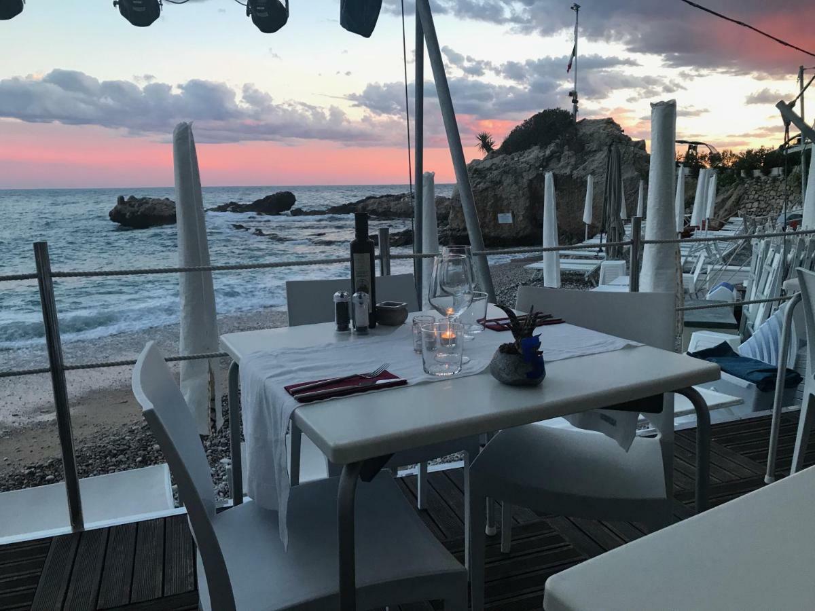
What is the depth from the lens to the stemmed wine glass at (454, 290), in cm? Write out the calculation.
Opposite edges: (460, 246), (453, 324)
Real size across the line of sight ≈ 18.1 cm
Size in the image = √((460 - 453)² + (324 - 246)²) = 78 px
Focal length ≈ 590 px
Depth = focal length × real size / size in the image = 590 × 18.1 / 78 = 136.9 cm
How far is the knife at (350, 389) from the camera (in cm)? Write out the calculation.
Opposite edges: (294, 399), (405, 379)
Real size across the line of sight ≈ 20.7 cm
Size in the image = √((405 - 294)² + (399 - 379)²) = 113 px
Depth = focal length × real size / size in the image = 590 × 20.7 / 113 = 108.1 cm
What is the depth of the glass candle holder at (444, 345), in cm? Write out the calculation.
Opposite edges: (442, 321), (442, 377)
Real size across the line of sight ≈ 11.1 cm
Size in the image = 377 - 321 = 56 px
Depth = focal length × real size / size in the image = 590 × 11.1 / 56 = 116.9 cm
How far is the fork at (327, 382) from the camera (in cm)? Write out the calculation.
Opposite edges: (286, 391), (386, 369)
Real size across the line of sight ≈ 19.7 cm
Size in the image = √((386 - 286)² + (391 - 369)²) = 102 px
Depth = focal length × real size / size in the image = 590 × 19.7 / 102 = 114.0 cm
